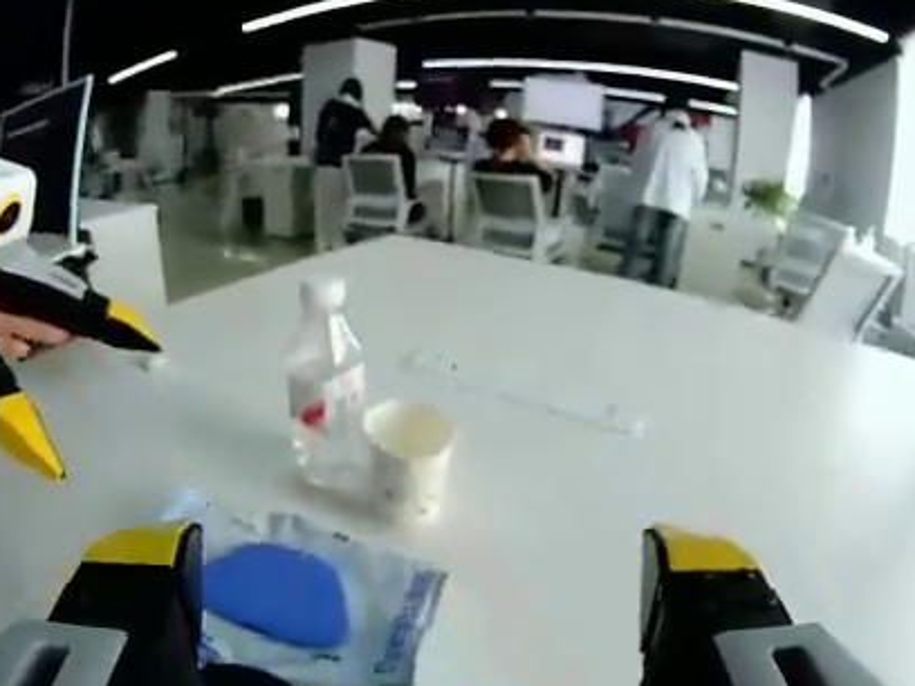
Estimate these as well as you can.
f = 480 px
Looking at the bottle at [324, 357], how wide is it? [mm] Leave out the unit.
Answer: 58
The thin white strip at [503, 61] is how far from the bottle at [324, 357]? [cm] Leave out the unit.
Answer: 591.1
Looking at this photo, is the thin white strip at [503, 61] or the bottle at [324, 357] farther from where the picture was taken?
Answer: thin white strip
